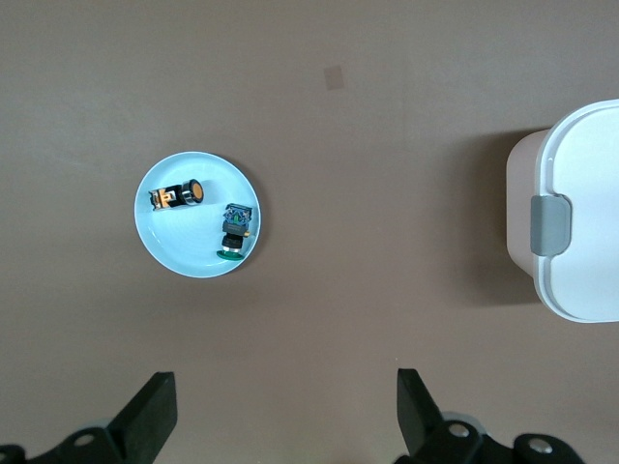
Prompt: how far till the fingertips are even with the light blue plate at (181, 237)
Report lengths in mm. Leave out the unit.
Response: 406

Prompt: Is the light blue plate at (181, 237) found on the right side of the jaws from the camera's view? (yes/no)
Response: No

